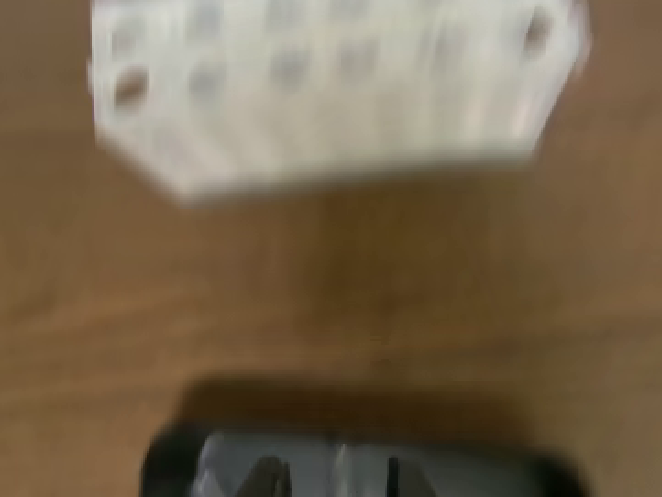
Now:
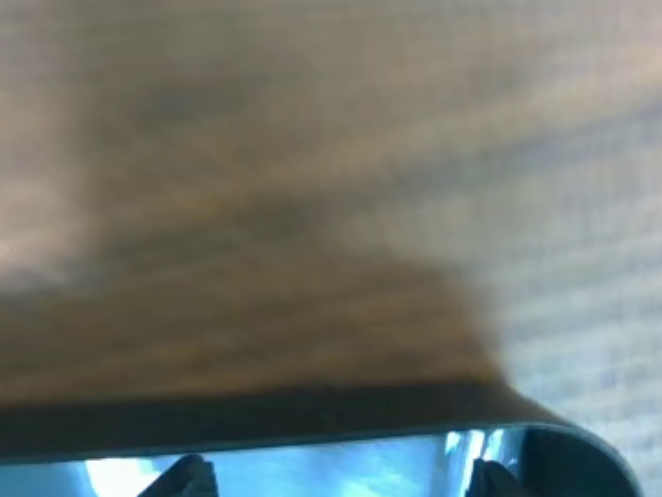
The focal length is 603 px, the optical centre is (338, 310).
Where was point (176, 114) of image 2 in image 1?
[389, 307]
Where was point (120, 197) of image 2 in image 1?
[358, 340]
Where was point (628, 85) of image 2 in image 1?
[601, 316]
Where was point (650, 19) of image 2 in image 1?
[611, 288]
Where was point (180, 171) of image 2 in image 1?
[387, 332]
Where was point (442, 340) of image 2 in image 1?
[506, 429]
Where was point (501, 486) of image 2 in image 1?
on the gripper
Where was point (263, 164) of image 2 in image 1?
[425, 333]
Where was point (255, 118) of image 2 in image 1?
[424, 313]
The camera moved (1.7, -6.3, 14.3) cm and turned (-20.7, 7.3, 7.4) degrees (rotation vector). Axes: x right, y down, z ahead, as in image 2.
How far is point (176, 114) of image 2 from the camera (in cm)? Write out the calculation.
In image 1: (389, 307)
Lens distortion: small
Without the rotation = (389, 307) rotated by (20.7, -7.3, -7.4) degrees = (297, 77)
Disparity in x = 297 − 176 = 121 px
Pixels from centre = 297 − 338 = -41 px
Depth = (focal length × move right − pixels from centre × move ahead) / disparity = (603 × 1.7 − (-41) × 14.3) / 121 = (1025.1 − (-586.3)) / 121 = 1611.4 / 121 = 13.3 cm
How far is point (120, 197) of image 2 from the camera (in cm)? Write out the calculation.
In image 1: (358, 340)
Lens distortion: small
Without the rotation = (358, 340) rotated by (20.7, -7.3, -7.4) degrees = (269, 118)
Disparity in x = 269 − 120 = 149 px
Pixels from centre = 269 − 338 = -69 px
Depth = (focal length × move right − pixels from centre × move ahead) / disparity = (603 × 1.7 − (-69) × 14.3) / 149 = (1025.1 − (-986.7)) / 149 = 2011.8 / 149 = 13.5 cm
